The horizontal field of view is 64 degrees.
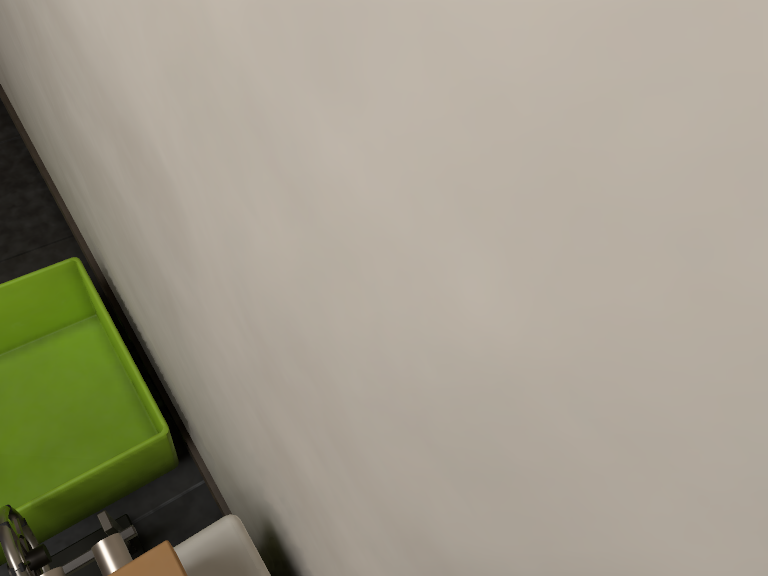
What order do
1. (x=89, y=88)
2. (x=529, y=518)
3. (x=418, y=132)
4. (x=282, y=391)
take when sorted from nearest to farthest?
(x=418, y=132), (x=529, y=518), (x=282, y=391), (x=89, y=88)

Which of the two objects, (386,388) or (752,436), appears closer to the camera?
(752,436)

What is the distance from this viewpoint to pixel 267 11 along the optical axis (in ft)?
1.039

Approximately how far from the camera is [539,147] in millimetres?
200

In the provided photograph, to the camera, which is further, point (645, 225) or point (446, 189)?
point (446, 189)

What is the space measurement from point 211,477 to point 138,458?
0.258 m

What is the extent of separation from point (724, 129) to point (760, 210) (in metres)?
0.022

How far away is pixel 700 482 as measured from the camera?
203 mm

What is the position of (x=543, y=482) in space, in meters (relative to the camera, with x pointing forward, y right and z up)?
(0.284, 0.074, -0.090)

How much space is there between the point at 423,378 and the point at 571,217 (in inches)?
6.51

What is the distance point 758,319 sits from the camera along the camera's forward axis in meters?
0.162

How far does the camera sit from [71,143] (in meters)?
1.250

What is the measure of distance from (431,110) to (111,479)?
1.642 meters

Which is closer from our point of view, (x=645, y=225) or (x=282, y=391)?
(x=645, y=225)

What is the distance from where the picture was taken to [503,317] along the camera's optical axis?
0.841 feet

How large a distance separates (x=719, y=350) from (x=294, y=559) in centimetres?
104.2

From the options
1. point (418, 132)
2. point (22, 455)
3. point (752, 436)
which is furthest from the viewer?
point (22, 455)

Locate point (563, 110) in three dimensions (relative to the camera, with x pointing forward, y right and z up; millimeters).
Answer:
(186, 54, 54)

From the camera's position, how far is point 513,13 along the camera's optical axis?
0.187 metres

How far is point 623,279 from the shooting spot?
0.194 metres

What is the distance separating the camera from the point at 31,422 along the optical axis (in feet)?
5.982

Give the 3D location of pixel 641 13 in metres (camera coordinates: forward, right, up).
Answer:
(0.154, 0.064, 0.069)

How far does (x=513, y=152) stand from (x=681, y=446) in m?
0.113
